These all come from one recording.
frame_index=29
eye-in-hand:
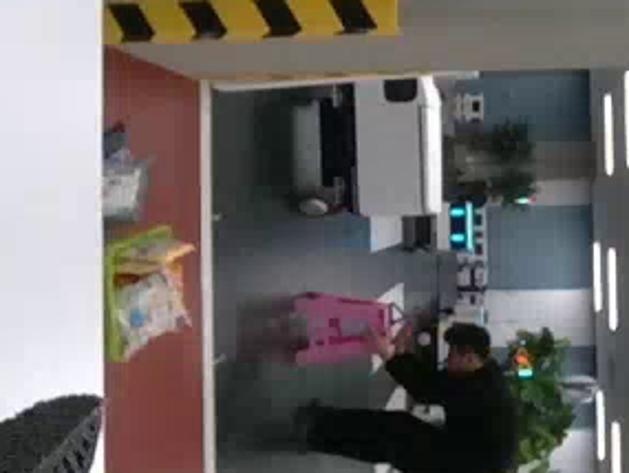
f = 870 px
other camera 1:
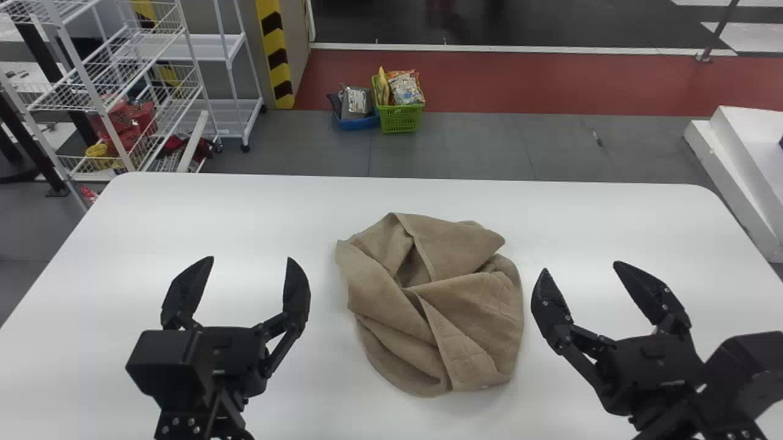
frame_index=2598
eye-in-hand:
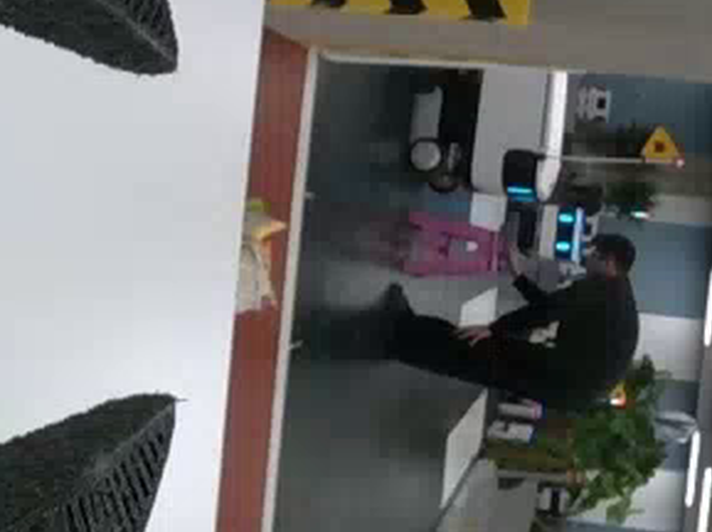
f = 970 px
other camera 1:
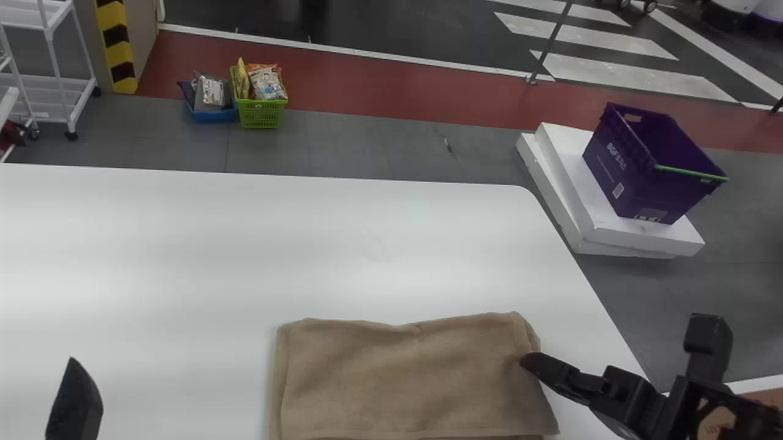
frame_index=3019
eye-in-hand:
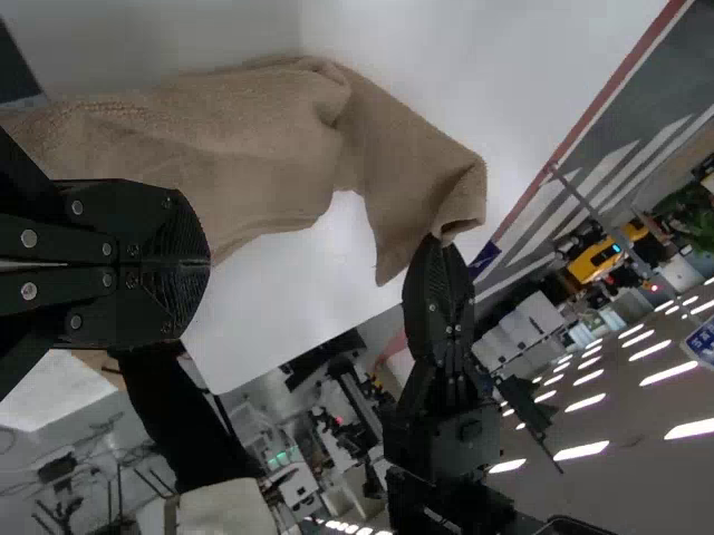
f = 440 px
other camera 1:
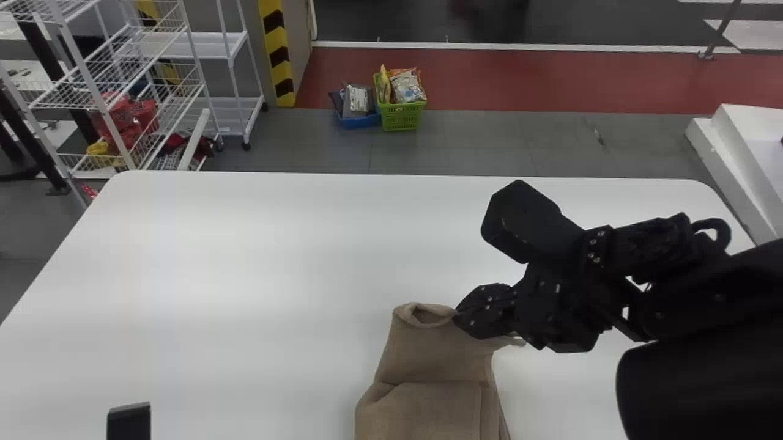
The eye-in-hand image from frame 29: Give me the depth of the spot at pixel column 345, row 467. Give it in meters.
Estimated at 5.61 meters.

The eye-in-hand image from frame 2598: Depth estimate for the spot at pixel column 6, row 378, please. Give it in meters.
Looks like 0.45 meters.

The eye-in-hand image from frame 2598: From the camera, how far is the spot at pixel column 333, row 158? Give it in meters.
It's roughly 3.65 meters from the lens.

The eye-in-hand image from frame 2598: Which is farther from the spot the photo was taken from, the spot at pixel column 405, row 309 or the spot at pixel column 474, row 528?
The spot at pixel column 474, row 528, it's more distant.

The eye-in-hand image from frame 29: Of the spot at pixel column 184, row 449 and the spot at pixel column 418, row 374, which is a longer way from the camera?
My answer is the spot at pixel column 418, row 374.

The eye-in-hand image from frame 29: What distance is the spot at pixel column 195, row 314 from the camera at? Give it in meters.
It's roughly 3.04 meters from the lens.

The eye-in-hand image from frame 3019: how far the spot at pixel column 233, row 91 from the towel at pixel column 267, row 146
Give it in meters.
0.04 meters

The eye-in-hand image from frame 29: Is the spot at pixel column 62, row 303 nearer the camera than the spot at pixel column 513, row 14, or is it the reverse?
The spot at pixel column 62, row 303 is closer to the camera.

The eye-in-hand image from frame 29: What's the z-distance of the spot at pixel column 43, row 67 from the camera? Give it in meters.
0.50 meters from the camera.

